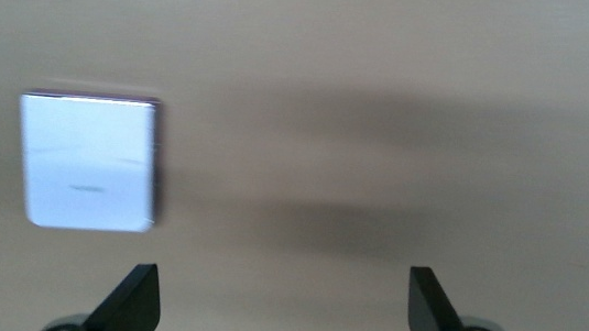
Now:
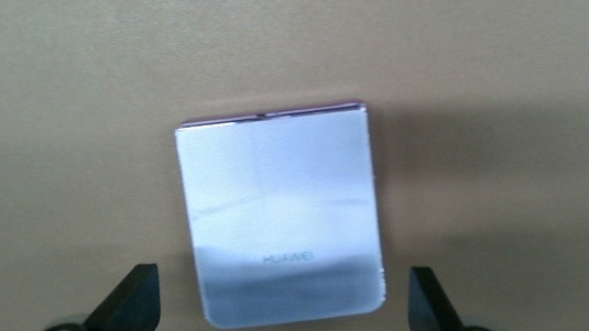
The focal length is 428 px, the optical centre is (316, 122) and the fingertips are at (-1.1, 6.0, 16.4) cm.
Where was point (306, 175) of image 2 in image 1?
[106, 140]
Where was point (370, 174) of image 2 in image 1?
[147, 147]
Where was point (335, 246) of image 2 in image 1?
[118, 186]
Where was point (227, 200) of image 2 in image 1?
[52, 146]
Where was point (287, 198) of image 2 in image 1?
[92, 152]
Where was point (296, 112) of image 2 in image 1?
[107, 100]
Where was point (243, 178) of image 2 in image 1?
[65, 134]
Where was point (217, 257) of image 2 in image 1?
[41, 180]
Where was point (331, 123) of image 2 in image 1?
[128, 112]
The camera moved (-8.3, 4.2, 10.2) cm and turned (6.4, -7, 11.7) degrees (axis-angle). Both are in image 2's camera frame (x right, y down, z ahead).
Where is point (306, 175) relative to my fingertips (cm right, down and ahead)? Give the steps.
Same point in image 1: (106, 140)
Lens distortion: small
With the camera's turn undone = (106, 140) rotated by (-6.4, 7, -11.7) degrees = (177, 222)
Disparity in x = 177 - 306 = -129 px
Pixels from centre = 177 - 316 = -139 px
Depth = (focal length * move right - pixels from centre * move ahead) / disparity = (428 * (-8.3) - (-139) * 10.2) / (-129) = (-3552.4 - (-1417.8)) / (-129) = -2134.6 / (-129) = 16.5 cm
Right of the camera = (x - centre x) * depth / focal length = (306 - 316) * 16.5 / 428 = -0.4 cm
Down from the camera = (y - centre y) * depth / focal length = (175 - 122) * 16.5 / 428 = 2.0 cm
Offset = (right, down, depth) - fingertips = (-0.4, 2.0, 16.5) - (-1.1, 6.0, 16.4) = (0.7, -4.0, 0.1) cm
Would the fingertips close on that exact spot? no
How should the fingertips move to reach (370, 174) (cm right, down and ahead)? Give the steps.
Same point in image 1: (147, 147)
Lens distortion: small
With the camera's turn undone = (147, 147) rotated by (-6.4, 7, -11.7) degrees = (215, 221)
Disparity in x = 215 - 370 = -155 px
Pixels from centre = 215 - 316 = -101 px
Depth = (focal length * move right - pixels from centre * move ahead) / disparity = (428 * (-8.3) - (-101) * 10.2) / (-155) = (-3552.4 - (-1030.2)) / (-155) = -2522.2 / (-155) = 16.3 cm
Right of the camera = (x - centre x) * depth / focal length = (370 - 316) * 16.3 / 428 = 2.1 cm
Down from the camera = (y - centre y) * depth / focal length = (174 - 122) * 16.3 / 428 = 2.0 cm
Offset = (right, down, depth) - fingertips = (2.1, 2.0, 16.3) - (-1.1, 6.0, 16.4) = (3.2, -4.0, -0.1) cm
Would the fingertips close on that exact spot? no
